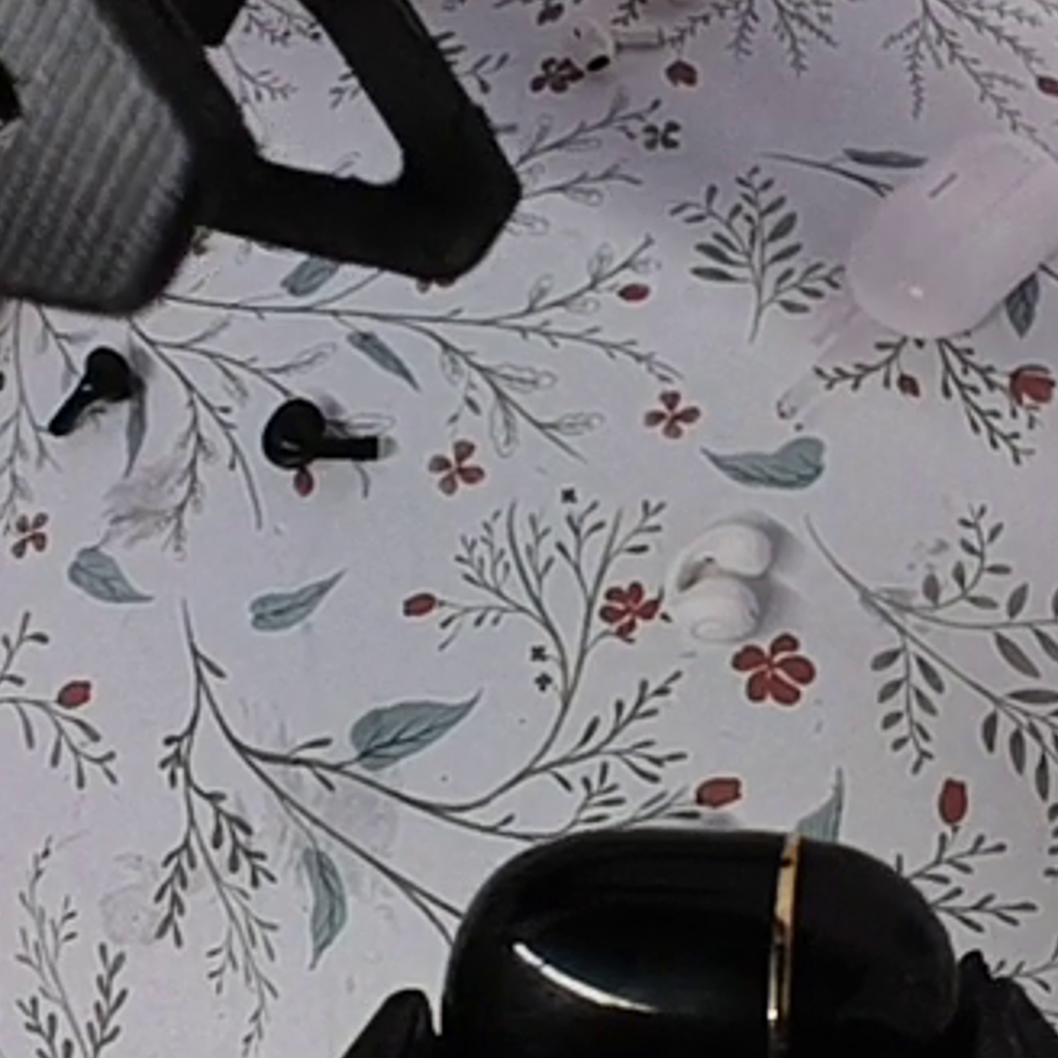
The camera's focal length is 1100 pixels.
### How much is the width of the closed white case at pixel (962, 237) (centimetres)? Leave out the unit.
3.7

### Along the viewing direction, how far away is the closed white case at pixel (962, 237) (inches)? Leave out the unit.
10.0

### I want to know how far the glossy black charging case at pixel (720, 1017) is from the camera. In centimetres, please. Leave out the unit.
7.4

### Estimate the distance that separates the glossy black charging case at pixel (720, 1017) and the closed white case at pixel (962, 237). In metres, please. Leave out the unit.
0.213

